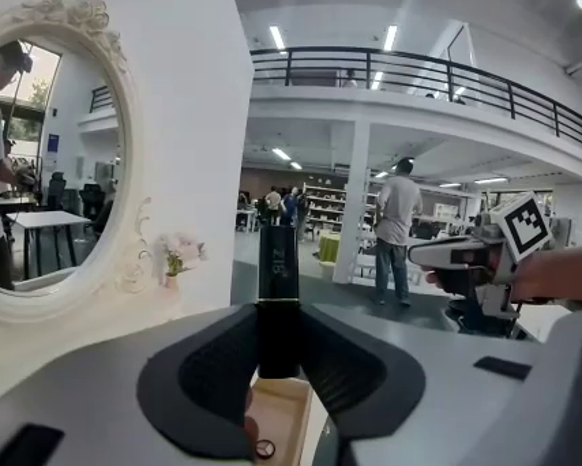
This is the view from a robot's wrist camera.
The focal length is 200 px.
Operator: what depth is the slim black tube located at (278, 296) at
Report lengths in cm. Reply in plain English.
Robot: The distance between the lens and the slim black tube located at (278, 296) is 10.8 centimetres.
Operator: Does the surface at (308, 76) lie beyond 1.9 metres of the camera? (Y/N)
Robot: Y
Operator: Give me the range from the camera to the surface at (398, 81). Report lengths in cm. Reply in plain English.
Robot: The estimated depth of the surface at (398, 81) from the camera is 260.3 centimetres.
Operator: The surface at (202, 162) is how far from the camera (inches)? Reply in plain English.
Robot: Looking through the camera, the surface at (202, 162) is about 30.7 inches away.
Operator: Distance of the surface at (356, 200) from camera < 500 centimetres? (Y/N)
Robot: Y
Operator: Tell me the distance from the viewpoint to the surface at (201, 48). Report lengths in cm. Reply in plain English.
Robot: Seen from the camera, the surface at (201, 48) lies at a depth of 55.7 centimetres.
